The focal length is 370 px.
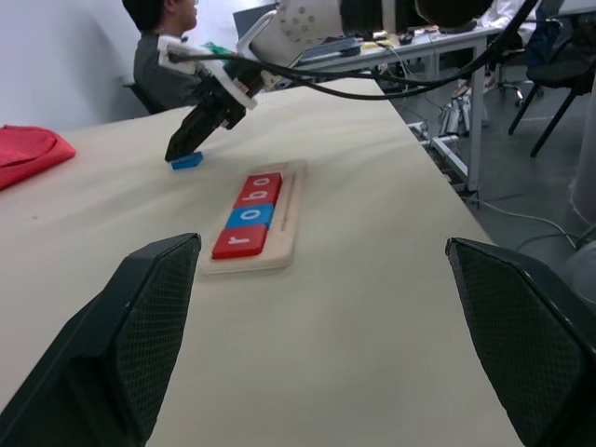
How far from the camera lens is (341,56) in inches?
50.66

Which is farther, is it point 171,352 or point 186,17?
point 186,17

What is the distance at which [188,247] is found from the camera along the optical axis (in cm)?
9.0

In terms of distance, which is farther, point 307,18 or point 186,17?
point 186,17

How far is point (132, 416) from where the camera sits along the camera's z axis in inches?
2.43

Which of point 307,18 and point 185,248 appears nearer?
point 185,248

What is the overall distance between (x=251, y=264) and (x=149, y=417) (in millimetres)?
139

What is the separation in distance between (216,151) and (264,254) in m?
0.249

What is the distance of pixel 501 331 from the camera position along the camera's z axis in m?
0.075

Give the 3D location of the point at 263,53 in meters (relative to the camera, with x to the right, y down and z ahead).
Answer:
(-0.034, -0.163, 0.346)

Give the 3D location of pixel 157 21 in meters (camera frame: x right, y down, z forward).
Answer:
(-0.384, -0.555, 0.986)

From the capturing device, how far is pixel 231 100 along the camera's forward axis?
0.365 meters

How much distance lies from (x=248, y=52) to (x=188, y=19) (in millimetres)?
838

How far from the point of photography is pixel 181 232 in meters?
0.265

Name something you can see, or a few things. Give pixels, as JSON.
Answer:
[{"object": "person", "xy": [155, 34]}]

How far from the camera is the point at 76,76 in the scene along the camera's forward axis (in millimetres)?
919

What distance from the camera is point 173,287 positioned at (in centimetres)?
7.9
